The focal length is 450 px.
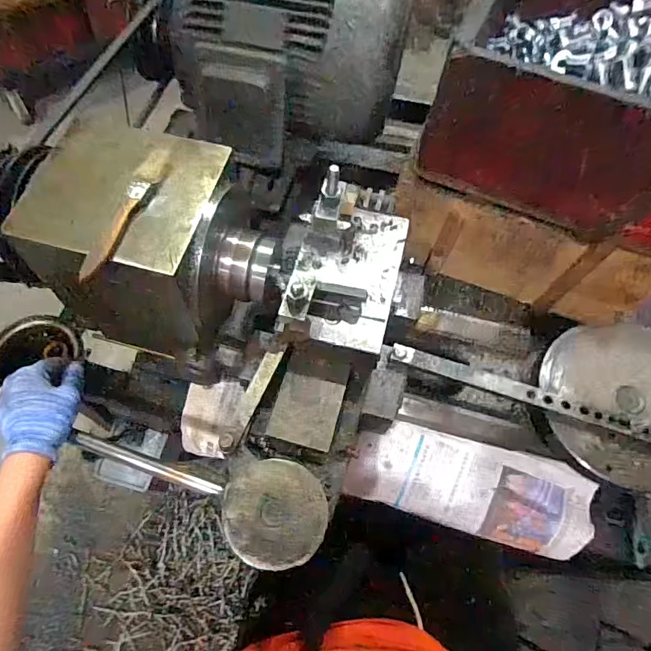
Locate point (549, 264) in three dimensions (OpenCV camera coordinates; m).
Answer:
(0.297, -0.077, 0.652)

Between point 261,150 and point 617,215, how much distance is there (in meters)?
0.431

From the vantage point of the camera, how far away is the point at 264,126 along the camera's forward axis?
1.971 feet

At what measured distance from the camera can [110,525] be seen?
3.752ft

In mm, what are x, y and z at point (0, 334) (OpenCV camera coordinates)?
(-458, 14, 583)

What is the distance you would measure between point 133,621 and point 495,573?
3.113 ft

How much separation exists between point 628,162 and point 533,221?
0.381 ft

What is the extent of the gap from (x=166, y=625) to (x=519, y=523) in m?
0.961

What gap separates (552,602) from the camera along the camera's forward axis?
0.594 metres

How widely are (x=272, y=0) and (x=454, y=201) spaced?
341 millimetres

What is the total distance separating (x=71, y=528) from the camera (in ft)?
3.731

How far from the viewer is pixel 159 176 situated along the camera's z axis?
421 mm

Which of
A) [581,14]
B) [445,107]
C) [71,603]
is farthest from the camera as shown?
[71,603]

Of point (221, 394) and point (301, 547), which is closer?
point (301, 547)

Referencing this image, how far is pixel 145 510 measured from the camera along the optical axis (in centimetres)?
116.0

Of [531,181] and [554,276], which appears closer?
[531,181]

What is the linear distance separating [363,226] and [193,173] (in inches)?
7.93

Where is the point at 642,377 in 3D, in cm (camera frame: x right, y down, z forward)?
(34.5, 6.2, 53.0)

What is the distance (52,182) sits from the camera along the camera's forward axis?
43.4 centimetres

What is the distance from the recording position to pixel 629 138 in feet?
1.619

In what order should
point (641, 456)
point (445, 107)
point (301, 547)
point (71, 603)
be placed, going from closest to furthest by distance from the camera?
point (301, 547), point (641, 456), point (445, 107), point (71, 603)

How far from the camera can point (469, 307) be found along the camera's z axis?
28.83 inches
